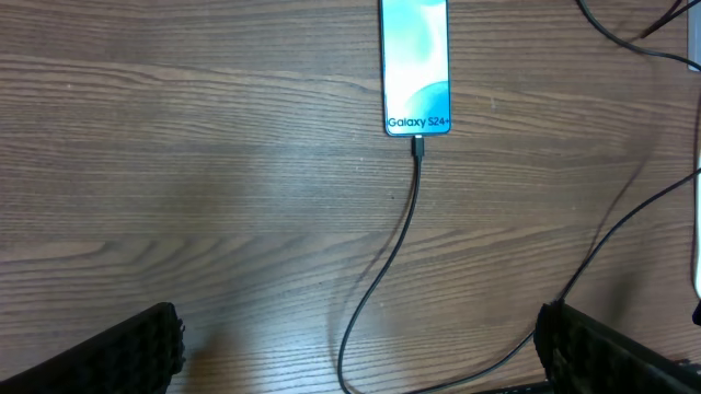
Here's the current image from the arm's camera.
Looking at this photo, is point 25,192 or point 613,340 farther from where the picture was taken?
Point 25,192

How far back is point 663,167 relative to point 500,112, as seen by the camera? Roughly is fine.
7 cm

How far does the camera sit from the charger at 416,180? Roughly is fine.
39 cm

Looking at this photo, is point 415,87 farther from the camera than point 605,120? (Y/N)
N

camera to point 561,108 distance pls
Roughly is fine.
43 cm

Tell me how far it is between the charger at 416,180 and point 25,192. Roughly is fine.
36 cm

